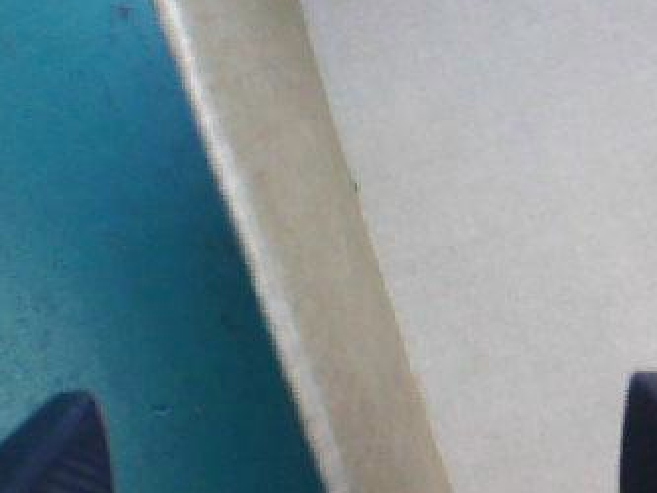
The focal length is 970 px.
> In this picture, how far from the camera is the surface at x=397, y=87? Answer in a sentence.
In this image, the depth of the surface at x=397, y=87 is roughly 229 millimetres.
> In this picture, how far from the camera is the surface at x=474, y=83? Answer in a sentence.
In this image, the depth of the surface at x=474, y=83 is roughly 229 millimetres.
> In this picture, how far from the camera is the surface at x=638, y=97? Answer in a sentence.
In this image, the depth of the surface at x=638, y=97 is roughly 230 millimetres.
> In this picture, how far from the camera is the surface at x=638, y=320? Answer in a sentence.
In this image, the depth of the surface at x=638, y=320 is roughly 241 millimetres.
